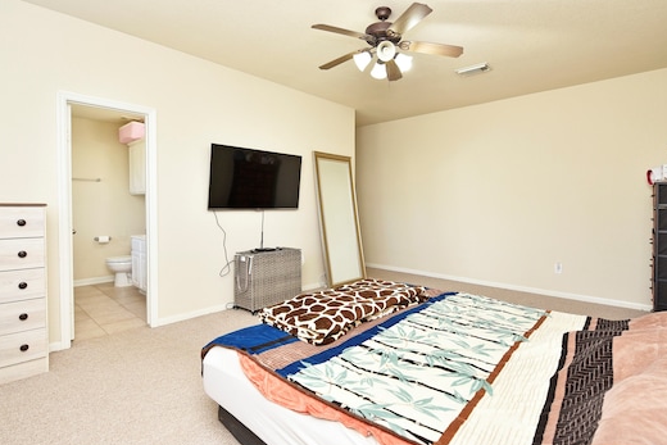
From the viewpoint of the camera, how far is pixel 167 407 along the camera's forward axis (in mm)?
2118

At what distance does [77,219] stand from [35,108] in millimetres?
3099

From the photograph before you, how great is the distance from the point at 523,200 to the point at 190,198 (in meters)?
4.28

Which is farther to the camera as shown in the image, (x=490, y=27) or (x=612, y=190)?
(x=612, y=190)

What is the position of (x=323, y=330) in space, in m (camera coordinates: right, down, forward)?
(-0.05, 0.59, 1.88)

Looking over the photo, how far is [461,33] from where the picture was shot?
302 centimetres

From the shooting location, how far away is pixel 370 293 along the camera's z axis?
2.52 meters

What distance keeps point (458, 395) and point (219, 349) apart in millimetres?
1214

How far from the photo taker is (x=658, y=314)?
1.69m

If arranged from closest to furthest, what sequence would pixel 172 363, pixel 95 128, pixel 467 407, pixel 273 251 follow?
pixel 467 407
pixel 172 363
pixel 273 251
pixel 95 128

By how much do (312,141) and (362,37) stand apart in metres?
2.45

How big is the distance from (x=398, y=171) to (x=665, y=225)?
3.73m

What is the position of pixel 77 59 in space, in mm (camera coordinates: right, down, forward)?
(-2154, -1375, 2980)

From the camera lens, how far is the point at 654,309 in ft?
10.3

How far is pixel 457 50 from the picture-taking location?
246cm

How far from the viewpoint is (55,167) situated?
2880 millimetres

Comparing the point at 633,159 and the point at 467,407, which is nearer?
the point at 467,407

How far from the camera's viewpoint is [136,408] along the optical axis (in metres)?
2.11

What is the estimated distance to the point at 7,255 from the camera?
7.92 ft

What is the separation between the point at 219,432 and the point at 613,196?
15.5 ft

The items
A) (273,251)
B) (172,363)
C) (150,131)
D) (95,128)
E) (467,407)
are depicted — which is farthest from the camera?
(95,128)

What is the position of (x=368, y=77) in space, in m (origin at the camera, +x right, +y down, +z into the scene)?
(0.43, -1.74, 4.10)

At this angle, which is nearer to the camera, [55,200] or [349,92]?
[55,200]
